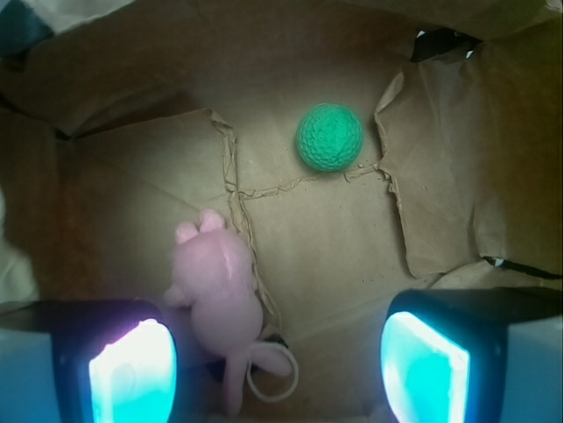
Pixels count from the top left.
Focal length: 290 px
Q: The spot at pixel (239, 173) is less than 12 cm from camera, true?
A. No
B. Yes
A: A. No
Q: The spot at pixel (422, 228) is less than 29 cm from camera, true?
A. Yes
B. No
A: A. Yes
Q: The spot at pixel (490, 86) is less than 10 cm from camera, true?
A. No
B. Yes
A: A. No
